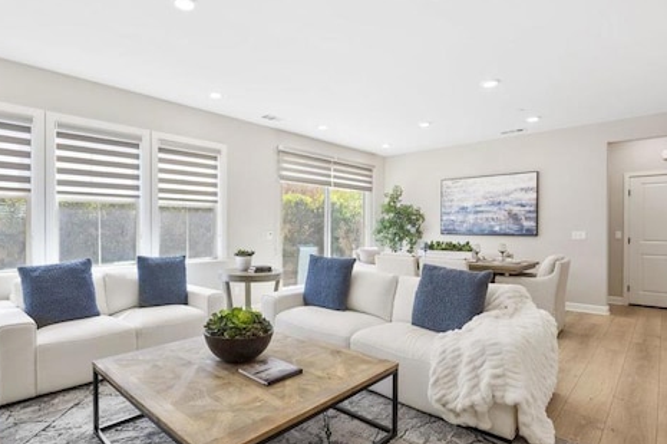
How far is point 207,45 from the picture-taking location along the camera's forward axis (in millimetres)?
2964

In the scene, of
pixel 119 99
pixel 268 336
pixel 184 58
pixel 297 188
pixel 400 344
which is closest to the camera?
pixel 268 336

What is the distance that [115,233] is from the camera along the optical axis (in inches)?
151

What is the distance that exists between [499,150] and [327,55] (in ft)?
14.2

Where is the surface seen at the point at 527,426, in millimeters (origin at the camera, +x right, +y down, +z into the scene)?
(1048, 1125, 2245)

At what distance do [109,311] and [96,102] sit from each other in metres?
2.07

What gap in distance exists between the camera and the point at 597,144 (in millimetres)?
5828

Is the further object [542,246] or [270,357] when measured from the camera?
[542,246]

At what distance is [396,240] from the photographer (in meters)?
7.11

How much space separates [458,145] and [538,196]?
1.52 m

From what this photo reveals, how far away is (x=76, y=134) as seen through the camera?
11.6ft

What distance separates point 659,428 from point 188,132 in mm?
4755

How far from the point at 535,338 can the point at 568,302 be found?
13.7 ft

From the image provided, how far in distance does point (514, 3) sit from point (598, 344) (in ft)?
11.6

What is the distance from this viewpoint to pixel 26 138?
3184 millimetres

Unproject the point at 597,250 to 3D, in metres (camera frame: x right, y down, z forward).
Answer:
(3.60, 0.41, 5.80)

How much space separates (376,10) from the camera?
261 cm

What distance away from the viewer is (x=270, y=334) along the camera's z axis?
6.80 feet

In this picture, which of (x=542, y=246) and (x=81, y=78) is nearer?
(x=81, y=78)

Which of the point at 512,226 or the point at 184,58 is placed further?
the point at 512,226

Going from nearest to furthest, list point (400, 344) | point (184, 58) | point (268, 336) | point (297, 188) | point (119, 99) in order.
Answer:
1. point (268, 336)
2. point (400, 344)
3. point (184, 58)
4. point (119, 99)
5. point (297, 188)

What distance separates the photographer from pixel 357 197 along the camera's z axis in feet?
24.4

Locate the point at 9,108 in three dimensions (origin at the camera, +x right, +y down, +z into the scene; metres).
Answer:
(-2.81, -0.98, 3.06)
